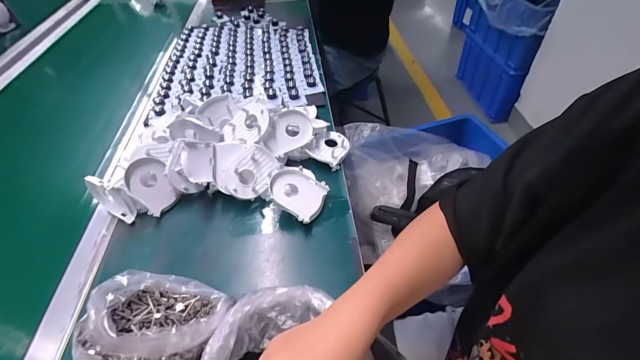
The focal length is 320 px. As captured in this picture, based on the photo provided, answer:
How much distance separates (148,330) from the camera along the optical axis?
1.000ft

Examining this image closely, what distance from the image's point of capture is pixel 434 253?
331 millimetres

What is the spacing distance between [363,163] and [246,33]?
1.522 ft

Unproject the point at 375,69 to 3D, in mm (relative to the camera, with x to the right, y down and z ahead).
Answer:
(206, -409, 1187)

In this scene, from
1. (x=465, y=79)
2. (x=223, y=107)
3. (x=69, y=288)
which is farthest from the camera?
(x=465, y=79)

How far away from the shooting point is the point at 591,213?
0.727 feet

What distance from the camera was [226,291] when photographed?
1.304ft

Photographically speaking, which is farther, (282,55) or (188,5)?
(188,5)

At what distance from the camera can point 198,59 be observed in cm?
77.1

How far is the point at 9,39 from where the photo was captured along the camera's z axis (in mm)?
977

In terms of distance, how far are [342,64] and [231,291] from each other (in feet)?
2.907

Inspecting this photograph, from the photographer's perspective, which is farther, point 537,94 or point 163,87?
point 537,94

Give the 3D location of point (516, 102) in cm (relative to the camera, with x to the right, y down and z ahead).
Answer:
(83.6, -33.0, 136.4)

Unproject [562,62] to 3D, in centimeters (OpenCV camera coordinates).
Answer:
(95.0, -46.2, 125.5)

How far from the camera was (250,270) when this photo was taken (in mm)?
417

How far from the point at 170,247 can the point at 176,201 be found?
2.95 inches

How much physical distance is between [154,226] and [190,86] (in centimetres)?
34.6

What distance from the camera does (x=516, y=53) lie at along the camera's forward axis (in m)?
1.285

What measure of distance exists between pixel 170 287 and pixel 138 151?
235 mm

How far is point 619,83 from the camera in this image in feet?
0.738

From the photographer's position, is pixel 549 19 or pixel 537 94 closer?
pixel 549 19

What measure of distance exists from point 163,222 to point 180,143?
0.118m

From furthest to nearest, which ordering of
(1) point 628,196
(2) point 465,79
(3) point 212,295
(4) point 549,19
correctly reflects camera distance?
(2) point 465,79, (4) point 549,19, (3) point 212,295, (1) point 628,196
